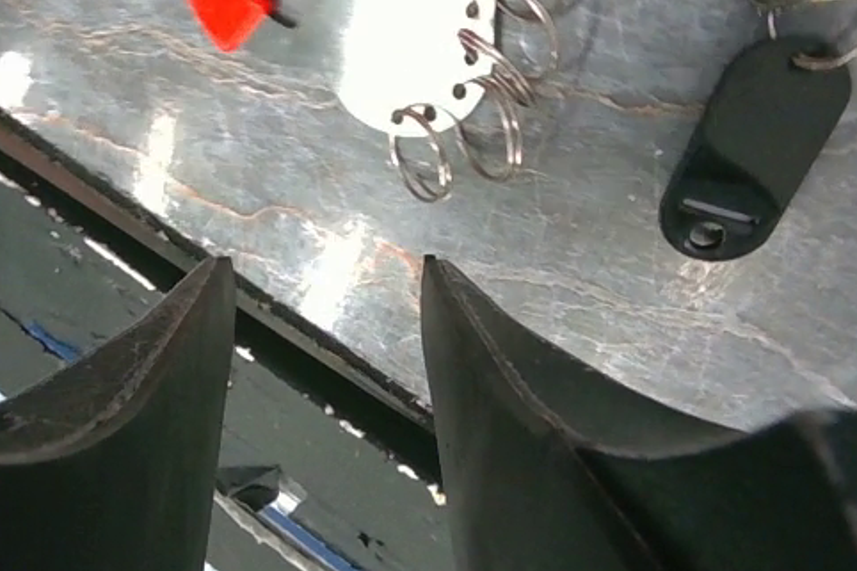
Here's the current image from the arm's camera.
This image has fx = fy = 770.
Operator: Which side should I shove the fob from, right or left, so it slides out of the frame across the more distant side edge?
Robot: right
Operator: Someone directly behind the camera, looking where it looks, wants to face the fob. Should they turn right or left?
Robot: right
